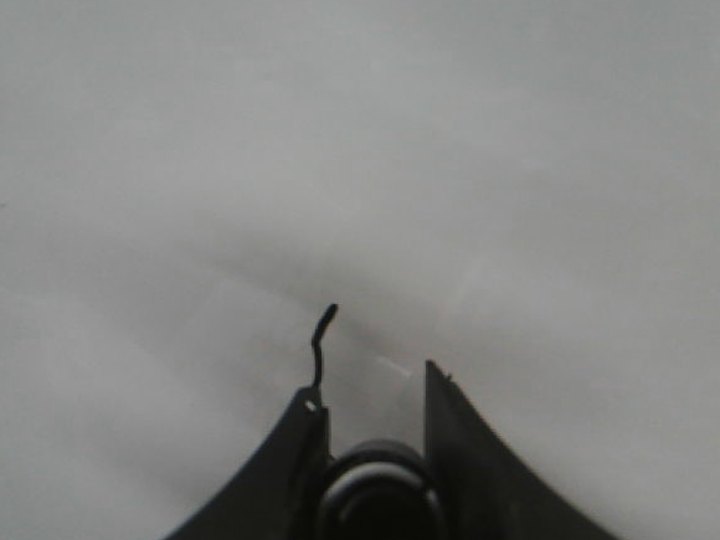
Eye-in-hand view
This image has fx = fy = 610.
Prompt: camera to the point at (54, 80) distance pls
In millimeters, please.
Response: 194

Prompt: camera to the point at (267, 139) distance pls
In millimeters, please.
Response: 177

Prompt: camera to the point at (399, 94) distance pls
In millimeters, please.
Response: 158

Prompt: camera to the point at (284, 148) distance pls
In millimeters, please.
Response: 176

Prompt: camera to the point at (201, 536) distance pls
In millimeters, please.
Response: 69

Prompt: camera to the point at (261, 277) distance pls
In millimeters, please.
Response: 196

